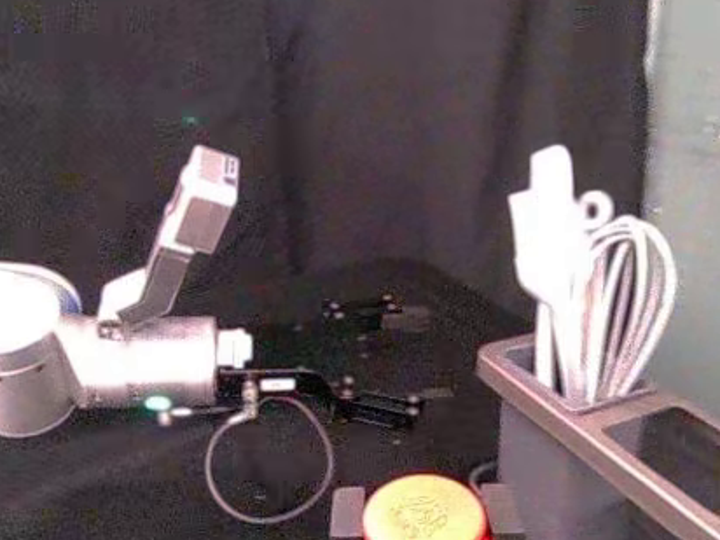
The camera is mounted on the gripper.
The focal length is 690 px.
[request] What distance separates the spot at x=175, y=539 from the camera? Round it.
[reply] I'd estimate 45 cm.
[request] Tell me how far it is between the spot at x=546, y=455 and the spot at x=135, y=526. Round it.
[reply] Straight line: 29 cm.
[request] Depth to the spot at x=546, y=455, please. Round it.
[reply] Maybe 33 cm.
